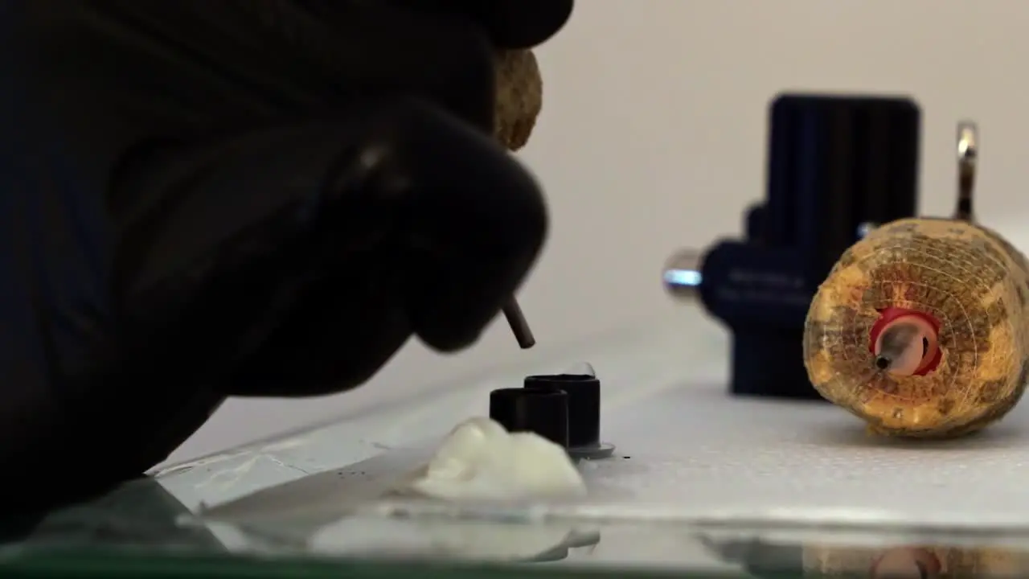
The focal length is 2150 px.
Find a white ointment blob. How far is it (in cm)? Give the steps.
Position in the image: (496, 466)
Endpoints: (407, 479), (580, 475)
Size in the image = √((580 − 407)² + (479 − 475)²) = 173 px
Physical size ≈ 2.3 cm
Distance = focal length × physical size ÷ size in the image = 2150 × 2.3 ÷ 173 = 28.6 cm
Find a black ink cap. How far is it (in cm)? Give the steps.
Position in the image: (532, 412)
Endpoints: (489, 400), (567, 421)
Size in the image = √((567 − 489)² + (421 − 400)²) = 81 px
Physical size ≈ 1.2 cm
Distance = focal length × physical size ÷ size in the image = 2150 × 1.2 ÷ 81 = 31.9 cm
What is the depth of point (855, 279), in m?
0.352
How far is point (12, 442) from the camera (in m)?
0.272
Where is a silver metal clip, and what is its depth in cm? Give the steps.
Position in the image: (966, 169)
Endpoints: (963, 220), (969, 121)
Size in the image = √((969 − 963)² + (220 − 121)²) = 99 px
Physical size ≈ 1.9 cm
Distance = focal length × physical size ÷ size in the image = 2150 × 1.9 ÷ 99 = 41.3 cm
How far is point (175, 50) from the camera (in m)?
0.275
